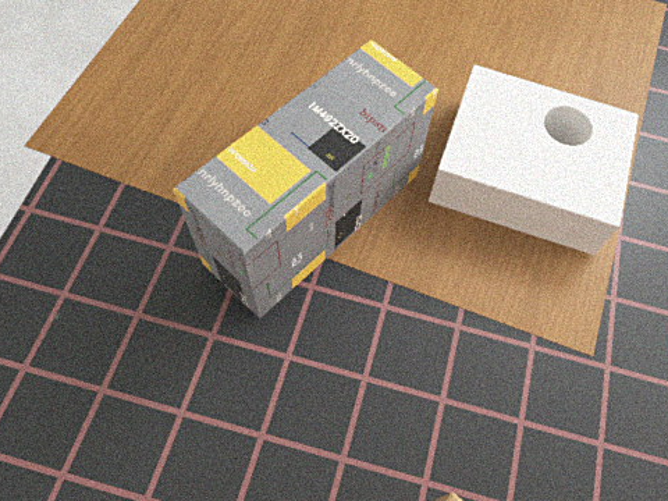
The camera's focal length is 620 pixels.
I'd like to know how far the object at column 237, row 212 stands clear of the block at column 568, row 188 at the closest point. 1.0 cm
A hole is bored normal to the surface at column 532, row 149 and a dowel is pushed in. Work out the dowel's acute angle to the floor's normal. 0°
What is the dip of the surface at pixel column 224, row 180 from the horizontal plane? 0°
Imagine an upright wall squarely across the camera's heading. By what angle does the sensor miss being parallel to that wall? 64°
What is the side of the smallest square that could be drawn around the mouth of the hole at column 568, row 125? 2.5 cm
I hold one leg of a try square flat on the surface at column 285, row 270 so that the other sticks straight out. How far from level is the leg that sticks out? 0°
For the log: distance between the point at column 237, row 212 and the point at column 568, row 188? 15.9 cm
